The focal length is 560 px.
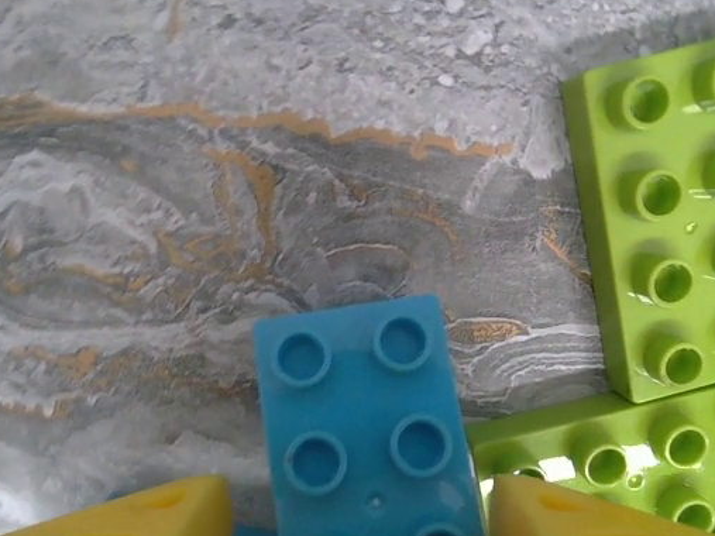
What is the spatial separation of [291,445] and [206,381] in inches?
1.35

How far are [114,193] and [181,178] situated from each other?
1.3 cm

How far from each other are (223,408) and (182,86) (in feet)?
0.204

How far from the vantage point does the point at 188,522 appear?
0.234 feet

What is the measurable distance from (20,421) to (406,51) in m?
0.104

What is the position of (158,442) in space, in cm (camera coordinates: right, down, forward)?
(-4.1, 3.6, 11.1)

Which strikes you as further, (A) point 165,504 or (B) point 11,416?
(B) point 11,416

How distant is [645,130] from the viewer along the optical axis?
0.332 ft

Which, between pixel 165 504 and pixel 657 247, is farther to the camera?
pixel 657 247

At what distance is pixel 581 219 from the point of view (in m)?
0.111

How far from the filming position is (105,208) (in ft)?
0.341

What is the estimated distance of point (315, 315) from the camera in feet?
0.286

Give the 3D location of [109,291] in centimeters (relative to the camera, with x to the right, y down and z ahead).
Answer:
(-4.8, 0.5, 10.6)

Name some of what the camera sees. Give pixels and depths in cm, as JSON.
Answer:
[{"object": "blue brick", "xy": [373, 452], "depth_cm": 8.4}, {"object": "eight-stud lime brick", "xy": [683, 227], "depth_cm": 10.4}]

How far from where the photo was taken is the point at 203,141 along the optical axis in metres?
0.104

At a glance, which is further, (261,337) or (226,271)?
(226,271)

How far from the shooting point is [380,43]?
104 millimetres

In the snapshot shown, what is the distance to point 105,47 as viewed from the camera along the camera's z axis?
0.100 m
